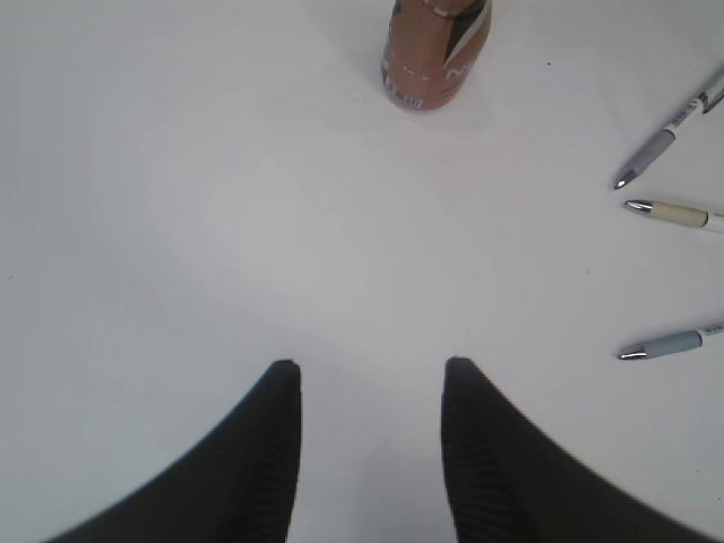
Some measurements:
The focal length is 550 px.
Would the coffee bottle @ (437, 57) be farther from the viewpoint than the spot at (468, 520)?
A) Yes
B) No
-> A
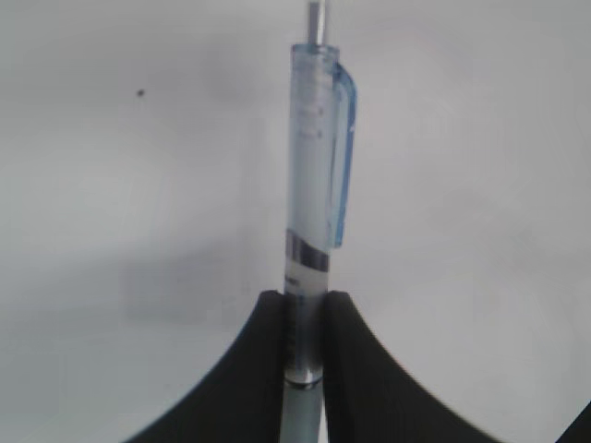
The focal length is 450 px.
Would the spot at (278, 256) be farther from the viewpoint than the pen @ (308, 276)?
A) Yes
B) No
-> A
